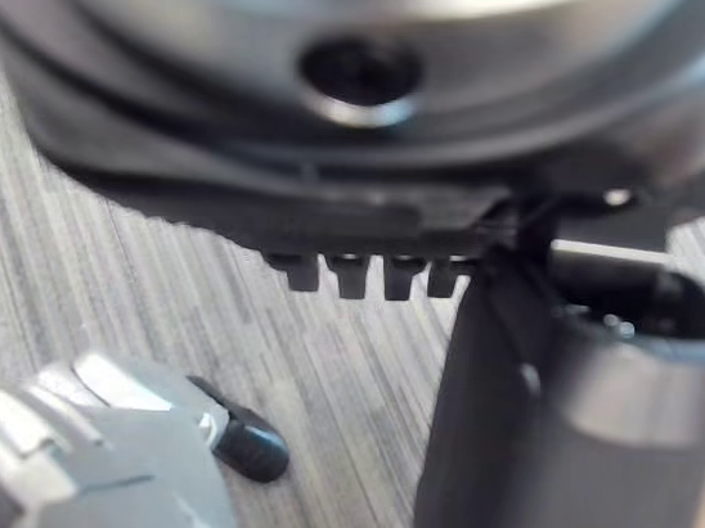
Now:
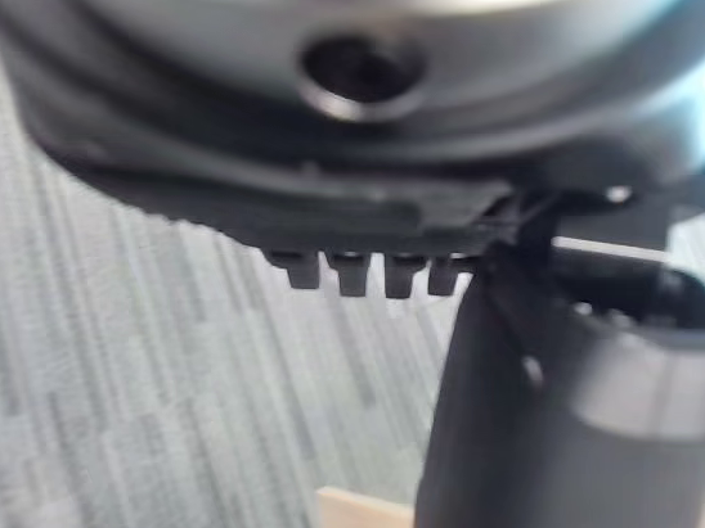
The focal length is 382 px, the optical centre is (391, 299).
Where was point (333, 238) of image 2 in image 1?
on the gripper
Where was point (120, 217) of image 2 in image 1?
hidden
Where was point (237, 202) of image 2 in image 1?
on the gripper
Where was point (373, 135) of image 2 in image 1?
on the gripper
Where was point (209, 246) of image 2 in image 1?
hidden
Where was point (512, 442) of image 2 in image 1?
on the gripper
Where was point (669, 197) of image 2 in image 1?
on the gripper
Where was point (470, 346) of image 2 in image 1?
on the gripper
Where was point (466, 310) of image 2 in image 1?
on the gripper
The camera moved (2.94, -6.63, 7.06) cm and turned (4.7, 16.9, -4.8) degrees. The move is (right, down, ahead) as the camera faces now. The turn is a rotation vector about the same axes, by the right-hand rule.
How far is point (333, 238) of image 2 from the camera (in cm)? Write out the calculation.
In image 1: it moves with the camera, so can't triangulate
Depth ≈ 7.3 cm
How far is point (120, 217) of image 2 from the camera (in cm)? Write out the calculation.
In image 1: hidden, so can't triangulate
Depth ≈ 53.0 cm
